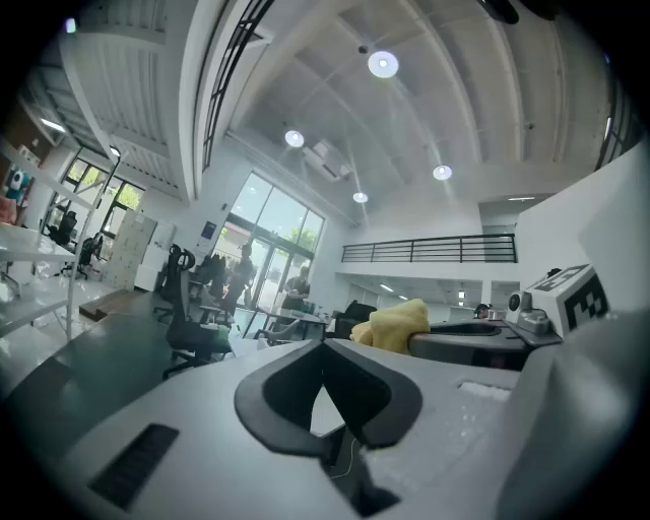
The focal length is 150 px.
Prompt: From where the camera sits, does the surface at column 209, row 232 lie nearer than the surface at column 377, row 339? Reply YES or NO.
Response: NO

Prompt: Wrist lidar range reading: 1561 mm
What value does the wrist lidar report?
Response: 1561 mm

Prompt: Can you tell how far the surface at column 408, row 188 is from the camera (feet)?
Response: 15.5

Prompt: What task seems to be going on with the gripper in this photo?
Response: No clear task; the gripper appears empty

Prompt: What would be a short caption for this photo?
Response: Fisheye view of a bright, high-ceilinged workspace

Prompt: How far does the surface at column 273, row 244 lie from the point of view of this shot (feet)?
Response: 16.5

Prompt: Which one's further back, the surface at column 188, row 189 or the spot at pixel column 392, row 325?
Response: surface at column 188, row 189

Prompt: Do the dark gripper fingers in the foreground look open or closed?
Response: Their tips look closed together.

